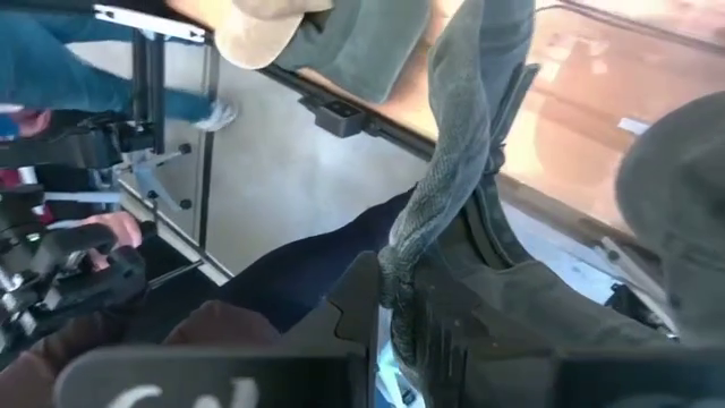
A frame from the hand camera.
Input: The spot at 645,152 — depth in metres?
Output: 0.24 m
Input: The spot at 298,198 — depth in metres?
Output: 1.88 m
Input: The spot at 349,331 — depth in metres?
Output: 0.06 m
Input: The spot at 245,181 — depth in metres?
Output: 2.09 m
